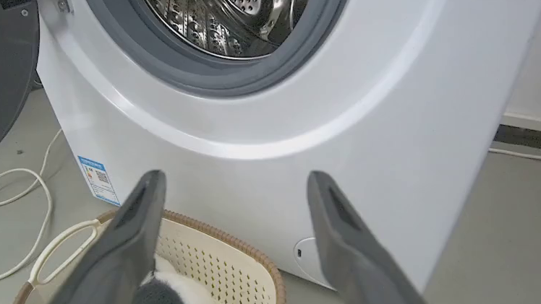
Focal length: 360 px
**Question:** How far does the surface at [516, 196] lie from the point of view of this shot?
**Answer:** 74.3 cm.

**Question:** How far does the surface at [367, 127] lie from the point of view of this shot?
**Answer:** 35.5 cm.

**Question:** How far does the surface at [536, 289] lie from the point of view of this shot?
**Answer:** 58.0 cm.

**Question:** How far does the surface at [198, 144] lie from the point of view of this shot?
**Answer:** 48.0 cm.

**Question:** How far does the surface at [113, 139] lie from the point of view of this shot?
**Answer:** 54.2 cm.

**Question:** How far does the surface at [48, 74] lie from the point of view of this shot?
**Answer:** 51.6 cm.

